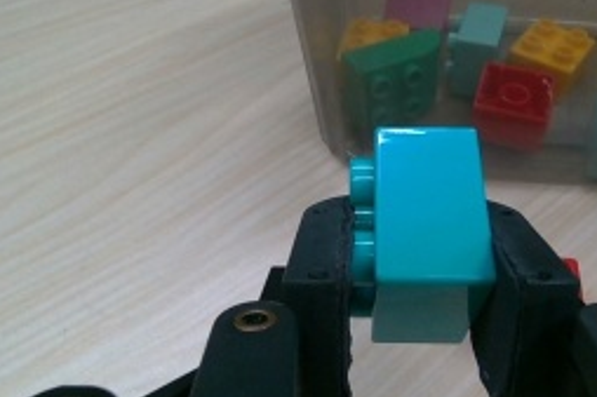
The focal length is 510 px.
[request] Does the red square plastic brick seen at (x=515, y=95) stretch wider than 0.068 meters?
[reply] No
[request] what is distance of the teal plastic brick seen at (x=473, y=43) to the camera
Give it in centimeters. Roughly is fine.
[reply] About 16 centimeters
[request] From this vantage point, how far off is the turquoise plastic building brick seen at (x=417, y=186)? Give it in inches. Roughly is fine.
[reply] About 4 inches
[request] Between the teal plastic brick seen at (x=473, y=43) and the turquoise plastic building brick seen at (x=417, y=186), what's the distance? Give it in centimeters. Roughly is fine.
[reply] About 9 centimeters
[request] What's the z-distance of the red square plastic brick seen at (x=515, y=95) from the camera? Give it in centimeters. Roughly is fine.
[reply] About 18 centimeters
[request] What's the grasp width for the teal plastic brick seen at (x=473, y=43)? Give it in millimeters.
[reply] About 16 millimeters
